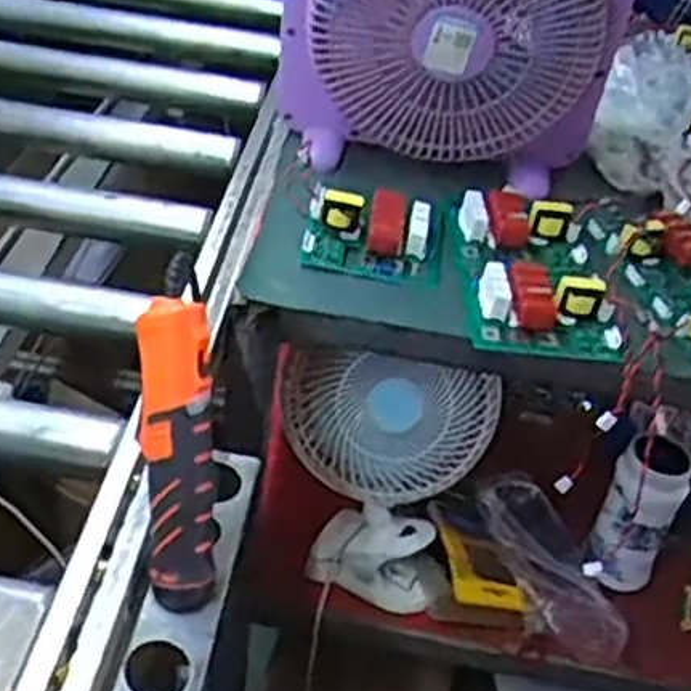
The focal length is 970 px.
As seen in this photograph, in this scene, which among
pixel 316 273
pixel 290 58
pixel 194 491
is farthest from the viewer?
pixel 290 58

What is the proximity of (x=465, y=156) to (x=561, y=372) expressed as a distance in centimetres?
22.7

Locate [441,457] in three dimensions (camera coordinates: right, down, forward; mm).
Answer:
(94, 109, 965)

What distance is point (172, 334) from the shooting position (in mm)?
590

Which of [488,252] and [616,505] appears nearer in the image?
[488,252]

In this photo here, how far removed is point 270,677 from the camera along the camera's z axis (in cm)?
116.4

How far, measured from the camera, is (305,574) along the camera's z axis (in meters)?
1.067

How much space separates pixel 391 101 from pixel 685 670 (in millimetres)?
662

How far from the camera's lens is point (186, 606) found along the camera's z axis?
62.6 centimetres

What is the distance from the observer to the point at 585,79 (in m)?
0.861

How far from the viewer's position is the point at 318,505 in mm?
1041

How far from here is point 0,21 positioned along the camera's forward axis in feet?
4.080

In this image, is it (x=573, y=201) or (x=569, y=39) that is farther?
(x=573, y=201)

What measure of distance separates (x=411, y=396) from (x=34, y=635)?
444 mm

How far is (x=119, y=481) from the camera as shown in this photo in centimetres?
65.6

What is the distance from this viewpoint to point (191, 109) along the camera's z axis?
3.985 ft

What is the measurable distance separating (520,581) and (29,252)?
2.513 feet

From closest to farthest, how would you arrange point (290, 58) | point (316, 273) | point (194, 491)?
point (194, 491) < point (316, 273) < point (290, 58)

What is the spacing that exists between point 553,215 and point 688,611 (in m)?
0.488

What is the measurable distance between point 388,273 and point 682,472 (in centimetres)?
42.0

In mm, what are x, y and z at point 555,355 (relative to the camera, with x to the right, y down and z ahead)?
(165, 7, 775)

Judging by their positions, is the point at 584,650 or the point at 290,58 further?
the point at 584,650

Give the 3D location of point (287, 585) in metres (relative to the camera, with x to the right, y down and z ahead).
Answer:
(-0.064, 0.261, 1.077)
